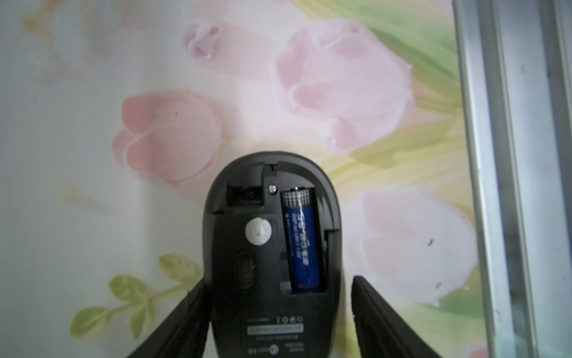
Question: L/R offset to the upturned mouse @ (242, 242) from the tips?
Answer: 1.6 centimeters to the left

